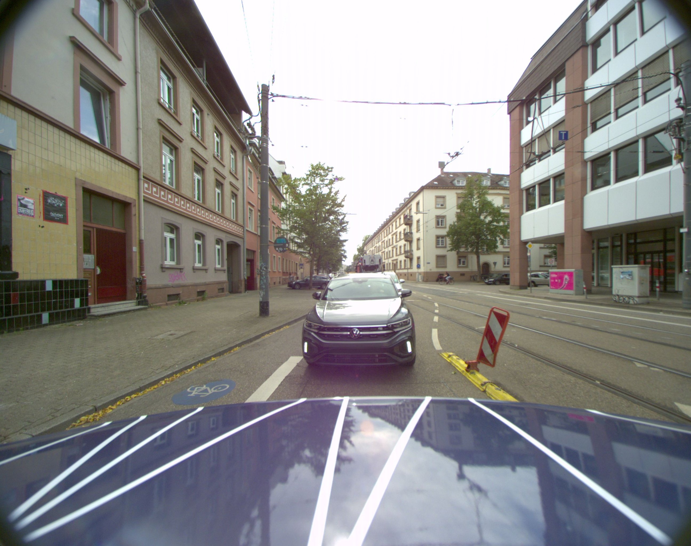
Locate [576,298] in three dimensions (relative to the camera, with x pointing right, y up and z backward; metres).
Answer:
(12.76, -1.27, -13.48)

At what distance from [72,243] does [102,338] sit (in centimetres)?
299

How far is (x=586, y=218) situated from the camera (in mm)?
14146

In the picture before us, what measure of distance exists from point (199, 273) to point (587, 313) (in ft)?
57.2

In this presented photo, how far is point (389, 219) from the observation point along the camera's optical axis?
66934mm

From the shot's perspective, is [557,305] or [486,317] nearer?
[486,317]

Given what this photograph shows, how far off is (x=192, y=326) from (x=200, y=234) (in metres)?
7.16

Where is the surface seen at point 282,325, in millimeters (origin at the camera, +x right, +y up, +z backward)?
(-2088, -1596, -7836)

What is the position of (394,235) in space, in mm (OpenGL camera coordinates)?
(11704, 9948, -59393)

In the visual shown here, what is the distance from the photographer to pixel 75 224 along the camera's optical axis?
6613mm

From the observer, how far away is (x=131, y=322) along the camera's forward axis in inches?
291

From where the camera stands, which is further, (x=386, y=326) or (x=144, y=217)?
(x=144, y=217)

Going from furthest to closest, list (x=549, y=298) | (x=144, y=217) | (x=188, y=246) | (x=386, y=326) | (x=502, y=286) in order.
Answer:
(x=502, y=286)
(x=549, y=298)
(x=188, y=246)
(x=144, y=217)
(x=386, y=326)

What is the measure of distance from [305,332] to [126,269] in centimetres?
846

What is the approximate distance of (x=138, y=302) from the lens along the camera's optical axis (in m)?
8.54

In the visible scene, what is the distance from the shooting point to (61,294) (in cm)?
617

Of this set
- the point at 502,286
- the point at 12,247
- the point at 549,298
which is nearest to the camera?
the point at 12,247

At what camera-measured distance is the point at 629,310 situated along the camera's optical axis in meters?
10.1

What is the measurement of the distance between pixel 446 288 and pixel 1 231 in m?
26.0

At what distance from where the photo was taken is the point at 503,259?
129 feet

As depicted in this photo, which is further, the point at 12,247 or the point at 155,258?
the point at 155,258

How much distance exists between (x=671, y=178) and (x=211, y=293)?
22564 mm

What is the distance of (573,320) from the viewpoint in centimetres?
799
